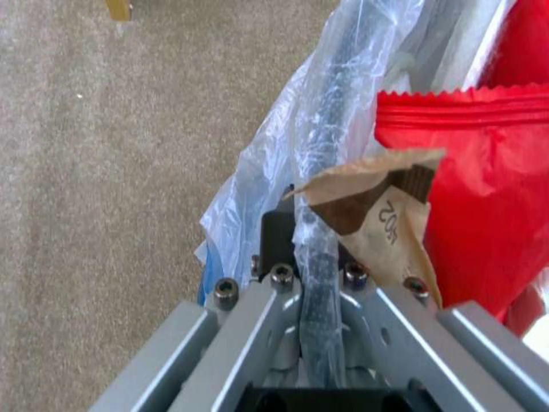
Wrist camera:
Query: Guess how far the red wrapper at <492, 189> is from the lens. (in cm) Digits only.
Result: 9.8
Query: Please identify which of the surface at <90, 280> and the surface at <323, 274> is nearest the camera.
Result: surface at <323, 274>
Query: Checking: how far is the surface at <285, 243> from my camera right now (cm)? Digits only.
Result: 11.0
